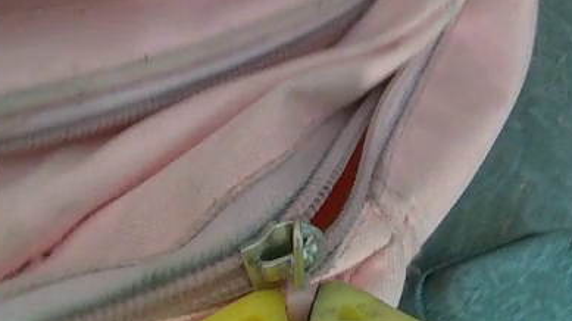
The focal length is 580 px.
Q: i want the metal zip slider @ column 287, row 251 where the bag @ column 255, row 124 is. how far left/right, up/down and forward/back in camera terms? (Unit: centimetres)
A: left 0.6, up 1.9, forward 1.5
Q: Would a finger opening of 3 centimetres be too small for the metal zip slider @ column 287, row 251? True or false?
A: False.
